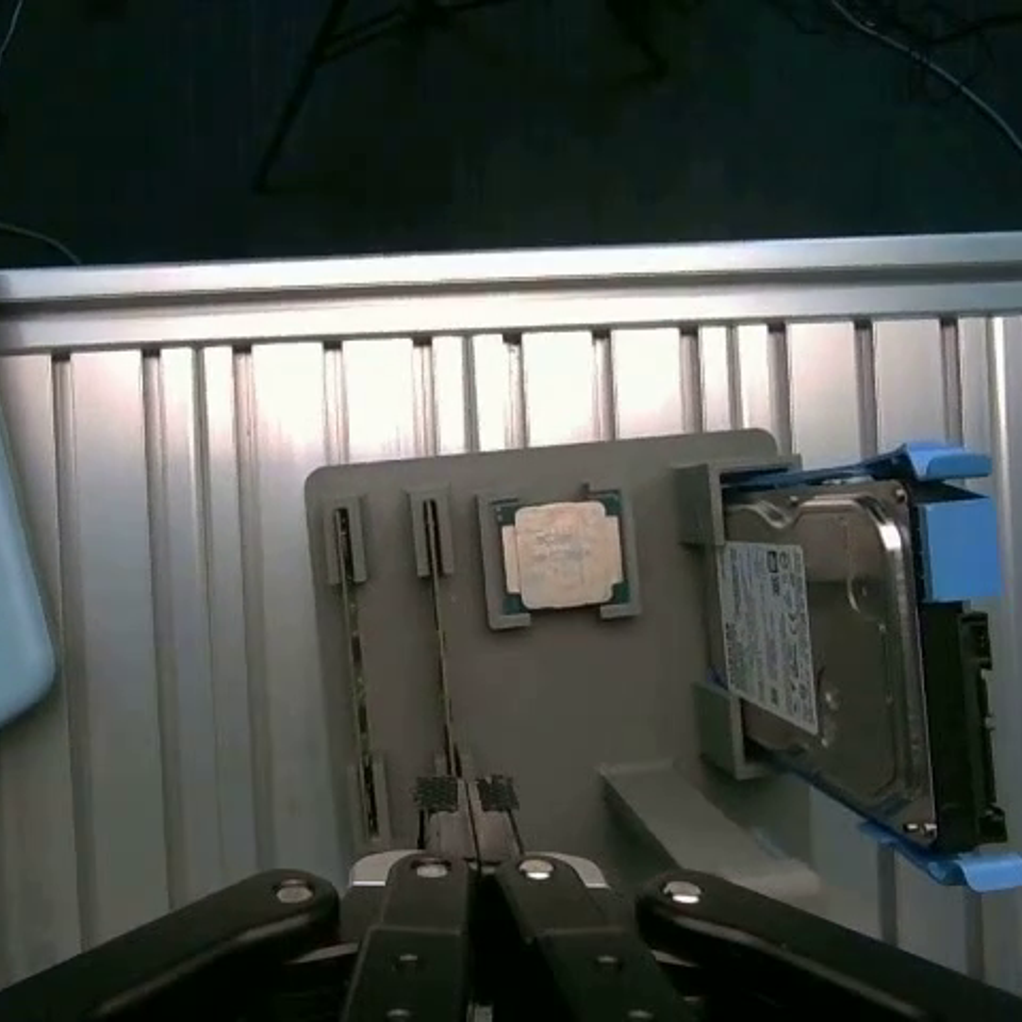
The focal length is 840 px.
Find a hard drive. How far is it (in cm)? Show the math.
Position in the image: (859, 676)
Opposite edges: (840, 481), (871, 819)
Span in the image = √((871 − 840)² + (819 − 481)²) = 339 px
Actual span ≈ 10.0 cm
Depth = focal length × actual span ÷ span in the image = 840 × 10.0 ÷ 339 = 24.8 cm
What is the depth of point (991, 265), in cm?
38.0
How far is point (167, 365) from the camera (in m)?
0.373
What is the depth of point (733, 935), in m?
0.091
